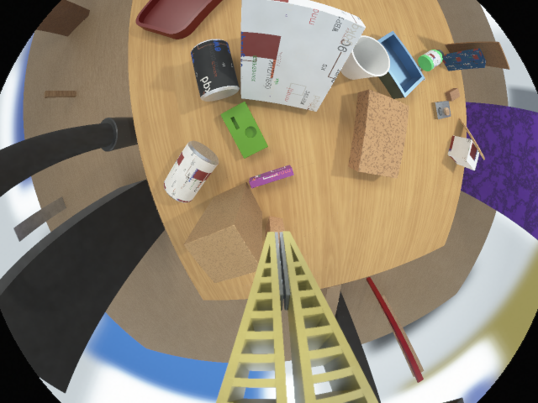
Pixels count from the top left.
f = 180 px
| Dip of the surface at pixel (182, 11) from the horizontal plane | 0° |
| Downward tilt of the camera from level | 67° |
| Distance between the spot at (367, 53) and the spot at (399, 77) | 12.7 cm |
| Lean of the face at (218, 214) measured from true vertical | 0° |
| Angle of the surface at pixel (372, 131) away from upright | 90° |
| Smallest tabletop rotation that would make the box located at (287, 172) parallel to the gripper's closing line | 17° |
